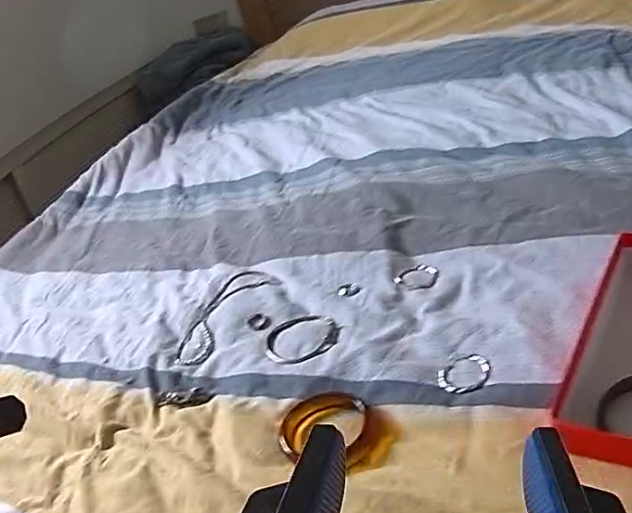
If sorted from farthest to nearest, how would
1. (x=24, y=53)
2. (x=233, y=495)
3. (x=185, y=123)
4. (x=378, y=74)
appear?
1. (x=24, y=53)
2. (x=185, y=123)
3. (x=378, y=74)
4. (x=233, y=495)

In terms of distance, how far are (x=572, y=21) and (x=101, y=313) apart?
1261 millimetres

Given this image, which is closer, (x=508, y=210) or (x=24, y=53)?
(x=508, y=210)

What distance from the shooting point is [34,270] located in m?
0.92

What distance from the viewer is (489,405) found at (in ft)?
1.28

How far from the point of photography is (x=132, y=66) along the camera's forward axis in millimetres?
2180

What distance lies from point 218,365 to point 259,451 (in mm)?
132

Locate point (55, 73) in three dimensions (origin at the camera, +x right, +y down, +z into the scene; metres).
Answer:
(-0.961, -0.652, 1.840)

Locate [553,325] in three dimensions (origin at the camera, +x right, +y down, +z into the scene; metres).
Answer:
(0.191, 0.055, 0.433)

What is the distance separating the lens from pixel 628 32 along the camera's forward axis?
3.637ft

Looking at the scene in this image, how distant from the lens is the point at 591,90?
84.3cm

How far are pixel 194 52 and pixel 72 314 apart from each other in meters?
1.62

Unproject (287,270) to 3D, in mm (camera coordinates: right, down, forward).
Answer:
(-32, 15, 642)

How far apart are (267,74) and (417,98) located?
705mm

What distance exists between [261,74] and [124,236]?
866 millimetres

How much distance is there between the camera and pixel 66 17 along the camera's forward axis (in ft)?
6.05

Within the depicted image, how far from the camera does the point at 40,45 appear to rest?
1763 millimetres

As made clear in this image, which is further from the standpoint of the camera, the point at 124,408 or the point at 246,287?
the point at 246,287

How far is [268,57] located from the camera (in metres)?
1.67

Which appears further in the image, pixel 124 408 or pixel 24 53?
pixel 24 53

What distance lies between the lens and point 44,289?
832mm

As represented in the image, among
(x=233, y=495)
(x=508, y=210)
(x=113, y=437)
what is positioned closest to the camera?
(x=233, y=495)

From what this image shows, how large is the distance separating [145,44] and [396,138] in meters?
1.76
